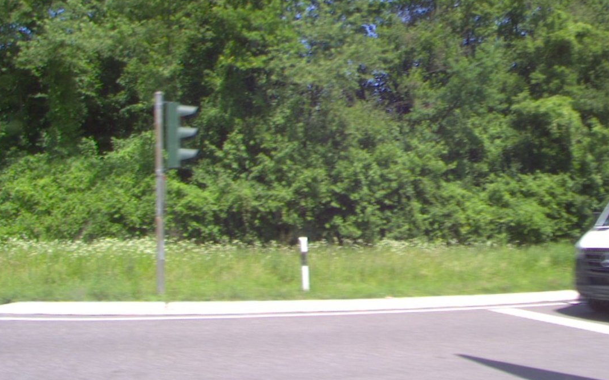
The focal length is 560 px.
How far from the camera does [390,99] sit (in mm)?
29253

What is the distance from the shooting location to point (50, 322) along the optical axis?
867 cm

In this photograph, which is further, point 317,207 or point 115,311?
point 317,207

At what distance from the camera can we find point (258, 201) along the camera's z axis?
20.4 m

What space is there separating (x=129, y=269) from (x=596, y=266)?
10283 millimetres

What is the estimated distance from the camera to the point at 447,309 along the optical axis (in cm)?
969

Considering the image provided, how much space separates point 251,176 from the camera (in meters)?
21.5

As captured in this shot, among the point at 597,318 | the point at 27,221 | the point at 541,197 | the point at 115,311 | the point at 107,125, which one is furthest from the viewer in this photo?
the point at 107,125

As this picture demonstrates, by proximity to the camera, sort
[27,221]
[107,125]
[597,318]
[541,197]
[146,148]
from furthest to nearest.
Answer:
[107,125]
[541,197]
[146,148]
[27,221]
[597,318]

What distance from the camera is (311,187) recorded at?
824 inches

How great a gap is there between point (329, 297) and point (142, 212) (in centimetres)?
1201

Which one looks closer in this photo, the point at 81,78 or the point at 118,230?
the point at 118,230

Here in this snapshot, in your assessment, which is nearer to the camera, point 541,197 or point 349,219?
point 349,219

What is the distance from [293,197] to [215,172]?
156 inches

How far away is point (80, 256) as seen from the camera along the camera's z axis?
14.0 meters

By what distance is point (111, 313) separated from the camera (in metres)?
9.39

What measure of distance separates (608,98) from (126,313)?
27.2 metres

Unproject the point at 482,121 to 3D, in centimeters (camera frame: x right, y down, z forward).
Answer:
(841, -314, 2588)

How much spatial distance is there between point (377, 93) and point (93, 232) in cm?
1566

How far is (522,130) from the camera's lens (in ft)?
80.3

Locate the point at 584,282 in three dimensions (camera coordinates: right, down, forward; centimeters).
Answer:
(441, 139, 838)

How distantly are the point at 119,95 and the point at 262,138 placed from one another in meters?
7.85

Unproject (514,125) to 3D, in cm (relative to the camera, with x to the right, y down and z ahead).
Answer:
(950, -282, 2457)
